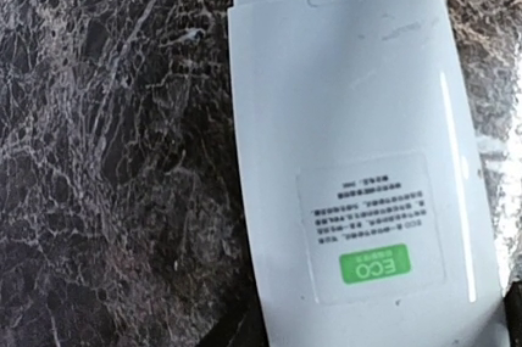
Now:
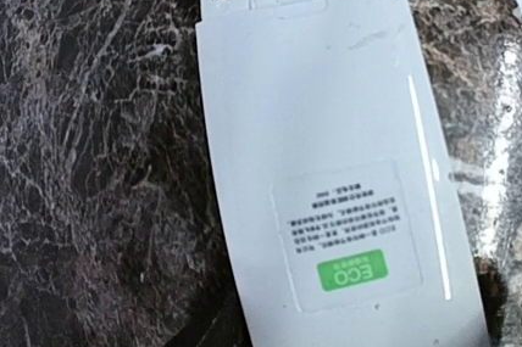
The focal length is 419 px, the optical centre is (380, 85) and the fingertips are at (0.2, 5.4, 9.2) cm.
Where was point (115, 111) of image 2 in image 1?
[147, 97]
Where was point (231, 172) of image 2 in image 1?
[257, 159]
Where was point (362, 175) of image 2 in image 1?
[390, 168]
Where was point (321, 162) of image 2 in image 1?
[349, 152]
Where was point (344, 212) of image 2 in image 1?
[370, 204]
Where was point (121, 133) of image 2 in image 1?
[153, 118]
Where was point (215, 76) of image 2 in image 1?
[246, 62]
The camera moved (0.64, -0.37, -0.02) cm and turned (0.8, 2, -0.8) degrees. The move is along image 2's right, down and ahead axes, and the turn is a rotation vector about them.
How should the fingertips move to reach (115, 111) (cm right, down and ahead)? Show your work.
Same point in image 1: (147, 97)
Lens distortion: too large to triangulate
Depth by eye ≈ 10.4 cm
Right of the camera ≈ -7.6 cm
Down from the camera ≈ 0.8 cm
From the fingertips = (right, down, depth) - fingertips = (-7.6, 0.8, 10.4) - (0.2, 5.4, 9.2) = (-7.8, -4.6, 1.2) cm
Would closing now pinch that exact spot? no
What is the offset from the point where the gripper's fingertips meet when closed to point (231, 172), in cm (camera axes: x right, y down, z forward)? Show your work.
Same point in image 1: (257, 159)
Lens distortion: too large to triangulate
Depth by eye ≈ 8.8 cm
Right of the camera ≈ -3.3 cm
Down from the camera ≈ 1.9 cm
From the fingertips = (right, down, depth) - fingertips = (-3.3, 1.9, 8.8) - (0.2, 5.4, 9.2) = (-3.5, -3.5, -0.4) cm
Would closing now pinch that exact spot? no
